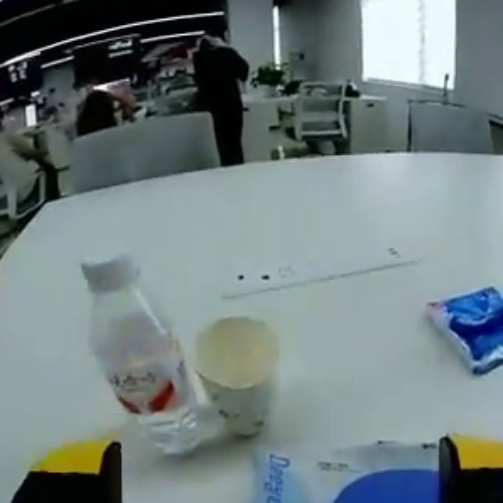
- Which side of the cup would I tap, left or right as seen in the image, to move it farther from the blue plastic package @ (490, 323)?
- Right
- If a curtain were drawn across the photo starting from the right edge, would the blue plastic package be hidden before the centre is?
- Yes
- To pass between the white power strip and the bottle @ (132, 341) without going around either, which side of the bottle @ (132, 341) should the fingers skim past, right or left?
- Right
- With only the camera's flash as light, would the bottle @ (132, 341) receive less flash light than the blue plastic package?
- No
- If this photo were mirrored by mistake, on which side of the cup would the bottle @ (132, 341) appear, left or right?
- Right
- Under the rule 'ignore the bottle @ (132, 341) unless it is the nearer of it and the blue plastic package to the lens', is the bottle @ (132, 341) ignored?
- No
